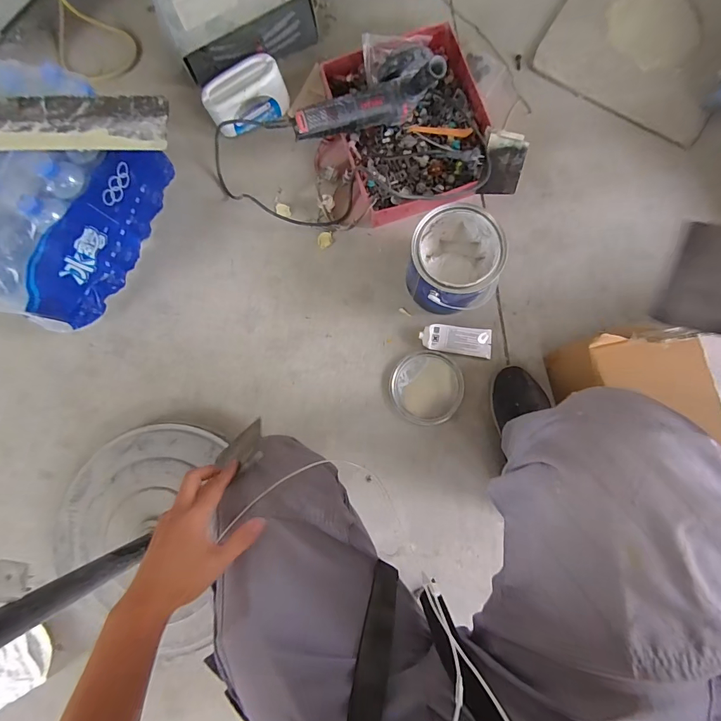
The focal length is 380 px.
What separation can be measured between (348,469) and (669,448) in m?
0.555

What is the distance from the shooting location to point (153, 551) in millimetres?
399

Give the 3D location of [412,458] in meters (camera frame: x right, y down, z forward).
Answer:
(0.099, 0.185, 0.729)

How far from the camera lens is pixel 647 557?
234mm

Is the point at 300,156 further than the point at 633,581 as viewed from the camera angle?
Yes

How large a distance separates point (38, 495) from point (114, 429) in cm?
18.4

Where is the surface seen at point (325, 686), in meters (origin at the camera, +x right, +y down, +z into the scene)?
(-0.033, 0.311, 0.367)

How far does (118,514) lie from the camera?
68.6 cm

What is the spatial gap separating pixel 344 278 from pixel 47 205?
493 millimetres

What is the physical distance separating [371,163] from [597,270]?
500 mm

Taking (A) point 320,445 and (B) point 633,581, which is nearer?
(B) point 633,581

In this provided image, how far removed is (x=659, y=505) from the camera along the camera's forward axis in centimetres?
23.0

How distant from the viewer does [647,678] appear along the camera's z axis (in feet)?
0.822

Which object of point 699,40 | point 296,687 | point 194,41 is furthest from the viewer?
point 699,40

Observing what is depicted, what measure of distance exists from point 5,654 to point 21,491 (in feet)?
0.929

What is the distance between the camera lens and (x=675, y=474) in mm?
238

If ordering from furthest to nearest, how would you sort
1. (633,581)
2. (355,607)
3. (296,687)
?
(355,607) > (296,687) > (633,581)

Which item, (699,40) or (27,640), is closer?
(27,640)

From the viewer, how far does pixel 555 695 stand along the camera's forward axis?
0.308m

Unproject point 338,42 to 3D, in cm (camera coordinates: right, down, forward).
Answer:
(-4.9, -71.7, 86.7)

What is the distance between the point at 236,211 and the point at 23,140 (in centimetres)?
32.5

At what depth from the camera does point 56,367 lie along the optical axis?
0.762 meters

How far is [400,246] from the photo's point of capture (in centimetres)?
75.8
